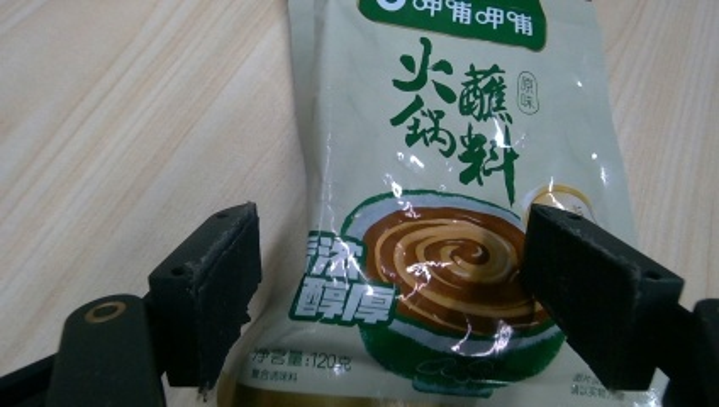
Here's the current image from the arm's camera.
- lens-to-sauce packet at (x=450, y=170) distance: 12 centimeters
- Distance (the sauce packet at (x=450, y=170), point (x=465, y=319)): 4 centimeters
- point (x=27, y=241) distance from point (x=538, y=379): 14 centimeters
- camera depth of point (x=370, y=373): 9 centimeters
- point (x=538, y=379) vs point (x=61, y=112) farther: Point (x=61, y=112)
